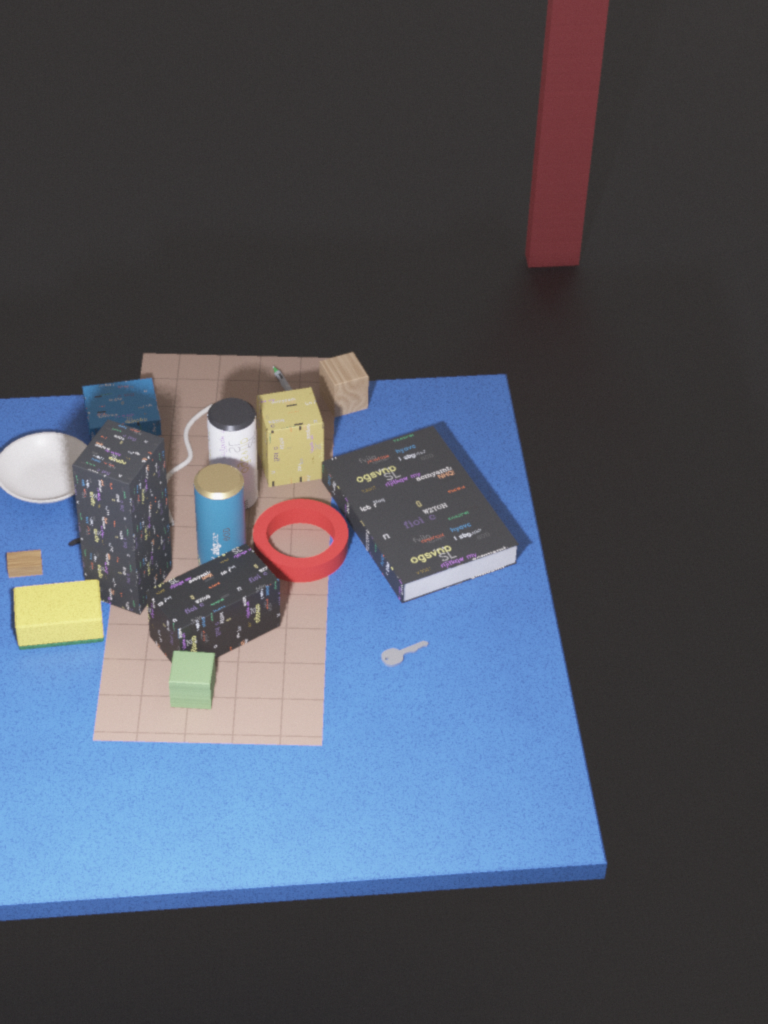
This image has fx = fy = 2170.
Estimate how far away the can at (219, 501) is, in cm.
241.4
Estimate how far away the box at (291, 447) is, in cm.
250.4
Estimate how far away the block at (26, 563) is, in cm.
236.1
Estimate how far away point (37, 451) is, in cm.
249.0
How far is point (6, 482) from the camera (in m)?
2.45
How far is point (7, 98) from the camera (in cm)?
444.8
